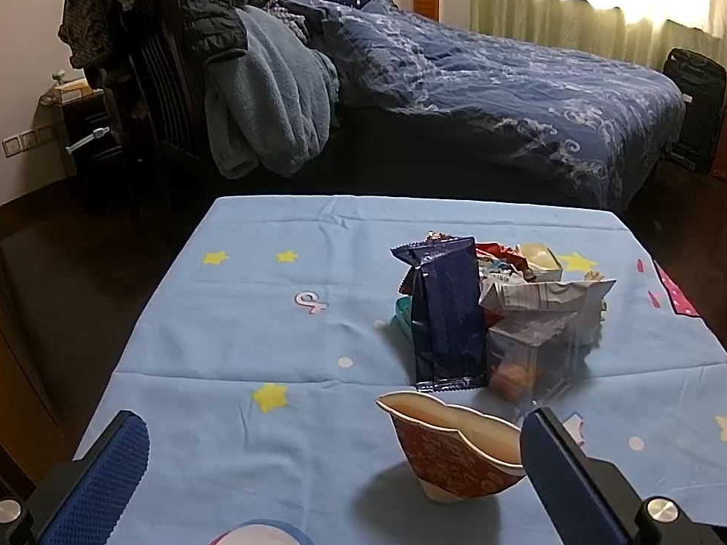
**Suppose another picture is butted against this photo's right edge. Is the light blue cloth seen at x=219, y=442 nearer that shared border than the opposite edge?**
no

**Sweeping your gaze down the frame from its upper edge, which would you notice first, the dark blue wrapper or the squashed red paper cup?**
the dark blue wrapper

**Does the left side of the frame lie nearer to the light blue cloth seen at x=219, y=442 than the right side does?**
yes

